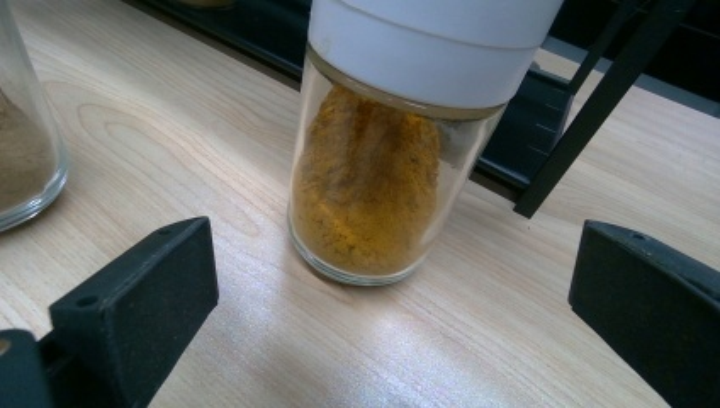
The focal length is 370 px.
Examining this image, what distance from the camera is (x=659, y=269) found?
6.9cm

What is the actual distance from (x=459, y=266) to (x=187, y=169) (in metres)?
0.145

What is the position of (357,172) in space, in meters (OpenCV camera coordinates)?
(-0.001, -0.011, 0.123)

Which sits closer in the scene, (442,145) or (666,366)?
(666,366)

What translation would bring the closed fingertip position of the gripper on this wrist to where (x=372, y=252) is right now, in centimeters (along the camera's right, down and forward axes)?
(-0.4, 1.2, 3.1)

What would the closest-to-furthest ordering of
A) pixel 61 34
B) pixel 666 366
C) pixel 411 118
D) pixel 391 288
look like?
pixel 666 366, pixel 411 118, pixel 391 288, pixel 61 34

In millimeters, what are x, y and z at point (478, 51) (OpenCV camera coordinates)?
(29, -38, 92)

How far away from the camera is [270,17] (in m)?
0.333

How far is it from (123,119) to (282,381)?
167 mm

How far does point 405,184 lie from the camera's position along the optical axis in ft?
0.403

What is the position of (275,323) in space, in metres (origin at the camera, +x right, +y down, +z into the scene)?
(-0.032, 0.046, 0.142)

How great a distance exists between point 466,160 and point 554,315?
0.320ft

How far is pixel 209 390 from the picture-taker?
123 mm

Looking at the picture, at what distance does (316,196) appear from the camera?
137mm

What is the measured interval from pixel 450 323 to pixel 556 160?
0.353 ft

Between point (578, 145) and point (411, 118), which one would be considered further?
point (578, 145)

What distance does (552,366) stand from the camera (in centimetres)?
15.2

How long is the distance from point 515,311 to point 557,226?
76 mm

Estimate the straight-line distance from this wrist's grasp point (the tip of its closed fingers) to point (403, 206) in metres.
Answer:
0.019

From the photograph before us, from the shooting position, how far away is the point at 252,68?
0.918 ft

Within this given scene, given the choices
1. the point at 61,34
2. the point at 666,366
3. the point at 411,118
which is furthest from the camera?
the point at 61,34

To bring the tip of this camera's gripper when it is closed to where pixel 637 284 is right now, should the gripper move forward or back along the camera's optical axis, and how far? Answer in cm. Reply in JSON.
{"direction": "back", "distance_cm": 3.9}

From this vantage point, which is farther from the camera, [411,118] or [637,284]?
[411,118]

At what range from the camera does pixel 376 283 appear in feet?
0.508

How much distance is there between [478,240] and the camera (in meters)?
0.195

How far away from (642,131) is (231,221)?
1.265ft

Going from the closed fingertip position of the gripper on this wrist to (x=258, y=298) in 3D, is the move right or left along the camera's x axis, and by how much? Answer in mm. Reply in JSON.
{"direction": "left", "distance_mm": 49}
